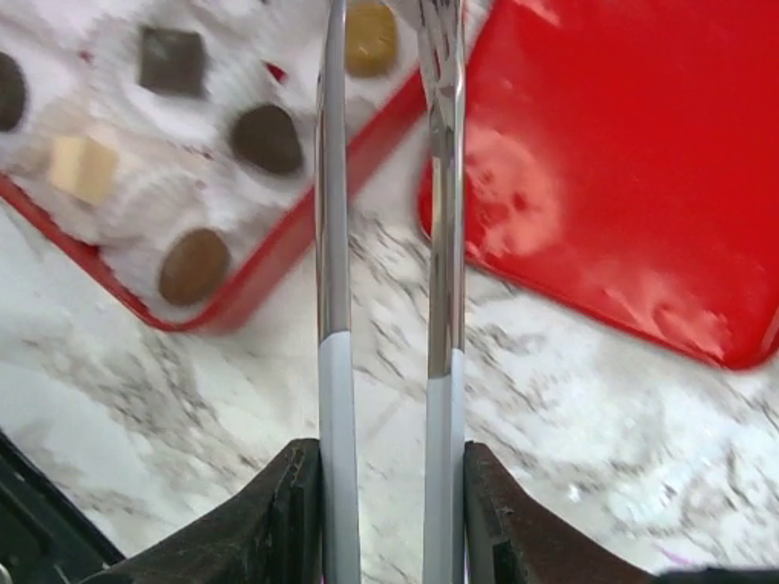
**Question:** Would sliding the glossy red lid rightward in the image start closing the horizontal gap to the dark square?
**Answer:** No

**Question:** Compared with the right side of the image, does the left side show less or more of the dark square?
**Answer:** More

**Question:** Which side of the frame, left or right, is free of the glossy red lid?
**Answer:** Left

